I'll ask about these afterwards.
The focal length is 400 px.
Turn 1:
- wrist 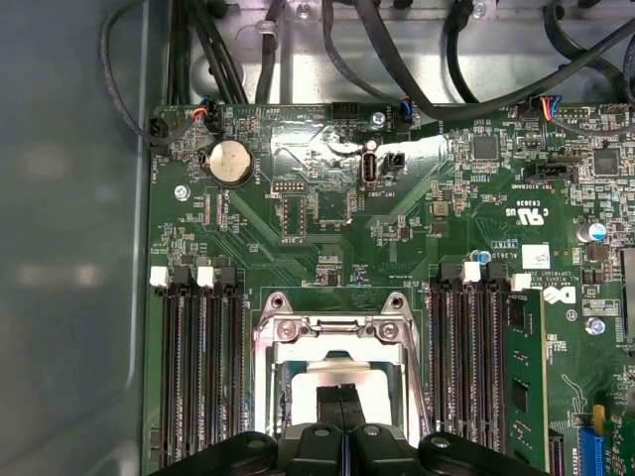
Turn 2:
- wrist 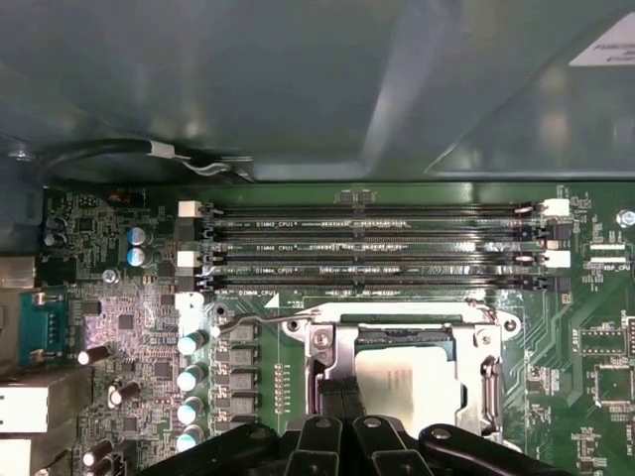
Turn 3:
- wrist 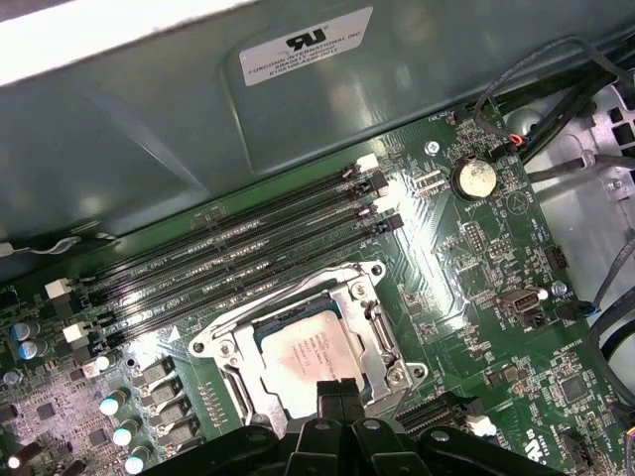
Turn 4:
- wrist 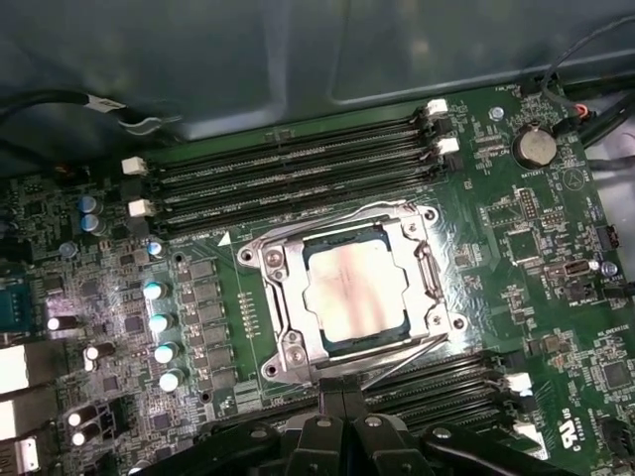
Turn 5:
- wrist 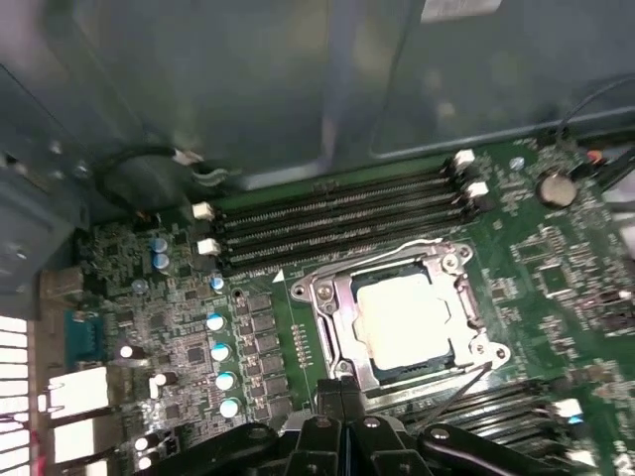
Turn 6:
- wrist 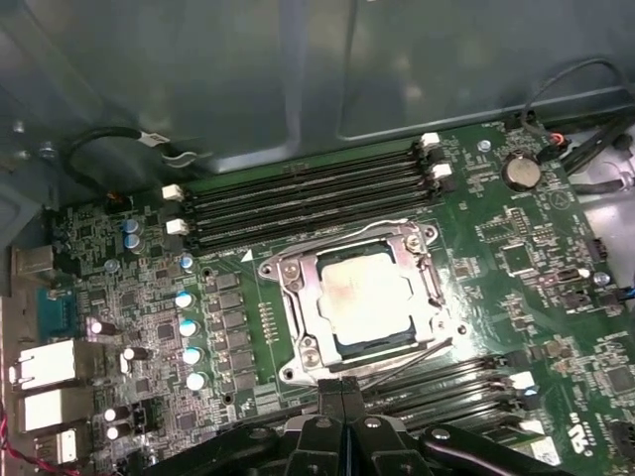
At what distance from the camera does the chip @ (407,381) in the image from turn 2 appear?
~16.4 centimetres

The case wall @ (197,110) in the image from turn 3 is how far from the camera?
~9.5 centimetres

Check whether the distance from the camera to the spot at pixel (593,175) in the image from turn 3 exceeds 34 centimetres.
No

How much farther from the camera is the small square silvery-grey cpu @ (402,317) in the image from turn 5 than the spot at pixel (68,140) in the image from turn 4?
3.0 centimetres

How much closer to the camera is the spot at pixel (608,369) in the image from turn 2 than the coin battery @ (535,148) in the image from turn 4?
3.6 centimetres

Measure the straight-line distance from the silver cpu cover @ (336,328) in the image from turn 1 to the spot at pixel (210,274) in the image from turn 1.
~6.1 centimetres

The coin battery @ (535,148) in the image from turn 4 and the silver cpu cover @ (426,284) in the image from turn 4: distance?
~9.4 centimetres

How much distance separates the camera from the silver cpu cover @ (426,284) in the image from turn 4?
~19.1 centimetres

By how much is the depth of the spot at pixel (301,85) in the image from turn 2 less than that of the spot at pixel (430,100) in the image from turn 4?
12.3 centimetres

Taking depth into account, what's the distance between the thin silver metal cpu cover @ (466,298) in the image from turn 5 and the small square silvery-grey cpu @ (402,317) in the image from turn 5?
~3.7 centimetres

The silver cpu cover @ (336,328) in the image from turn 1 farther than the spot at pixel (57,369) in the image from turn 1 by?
~5.2 centimetres

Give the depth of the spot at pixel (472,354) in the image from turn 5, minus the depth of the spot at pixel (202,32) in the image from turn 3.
13.2 centimetres

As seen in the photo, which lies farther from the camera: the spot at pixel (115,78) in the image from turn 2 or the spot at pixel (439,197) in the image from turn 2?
The spot at pixel (439,197) in the image from turn 2

